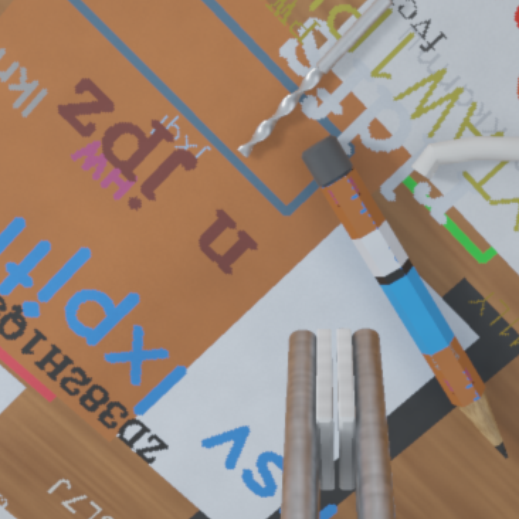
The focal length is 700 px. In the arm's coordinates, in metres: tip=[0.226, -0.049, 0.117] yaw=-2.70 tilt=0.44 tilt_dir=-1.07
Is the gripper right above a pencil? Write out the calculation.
Pencil: pixel (400, 282)
Going straight down, the gripper lands at: (339, 250)
Error right in the picture ≈ 0.016 m
Error up in the picture ≈ -0.006 m
Picture right, in the arm's axes = (cos(yaw), sin(yaw)) = (cos(-2.70), sin(-2.70)) = (-0.904, -0.427)
Picture up, in the arm's axes = (-sin(yaw), cos(yaw)) = (0.427, -0.904)
Move = error right × picture right + error up × picture up = 0.016 × (-0.904, -0.427) + (-0.006) × (0.427, -0.904) = (-0.017, -0.001) m
New position = tip + move = (0.226, -0.049) + (-0.017, -0.001) = (0.209, -0.050) m
Distance to move = √((-0.017)² + (-0.001)²) = 0.017 m
Lined up (within 0.02 m)? 0.017 < 0.02, so yes
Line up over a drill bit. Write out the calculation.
Drill bit: pixel (321, 68)
Going straight down, the gripper lands at: (339, 250)
Error right in the picture ≈ -0.004 m
Error up in the picture ≈ 0.050 m
Picture right, in the arm's axes = (cos(yaw), sin(yaw)) = (cos(-2.70), sin(-2.70)) = (-0.904, -0.427)
Picture up, in the arm's axes = (-sin(yaw), cos(yaw)) = (0.427, -0.904)
Move = error right × picture right + error up × picture up = -0.004 × (-0.904, -0.427) + 0.050 × (0.427, -0.904) = (0.025, -0.043) m
New position = tip + move = (0.226, -0.049) + (0.025, -0.043) = (0.251, -0.092) m
Distance to move = √(0.025² + (-0.043)²) = 0.050 m
Already lined up (within 0.02 m)? 0.050 ≥ 0.02, so no
